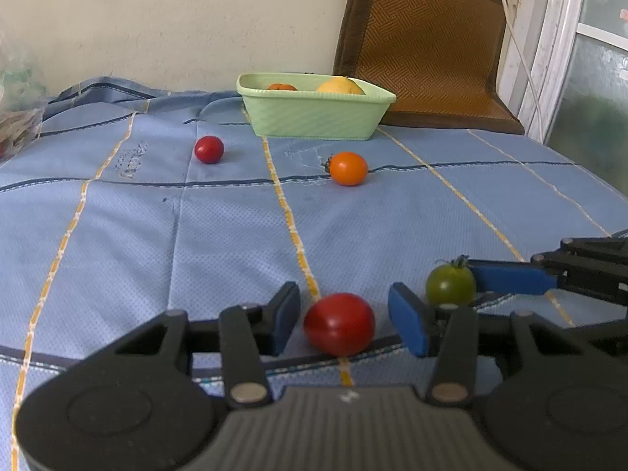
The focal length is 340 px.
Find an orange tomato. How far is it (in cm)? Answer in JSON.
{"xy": [348, 168], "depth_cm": 26.2}
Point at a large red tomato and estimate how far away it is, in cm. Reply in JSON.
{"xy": [339, 324], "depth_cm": 13.2}
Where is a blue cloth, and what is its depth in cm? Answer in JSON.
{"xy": [135, 227], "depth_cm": 18.4}
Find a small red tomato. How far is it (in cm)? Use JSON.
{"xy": [209, 149], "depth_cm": 26.3}
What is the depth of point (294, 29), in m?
0.453
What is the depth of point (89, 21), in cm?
30.6
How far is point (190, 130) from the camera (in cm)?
32.1
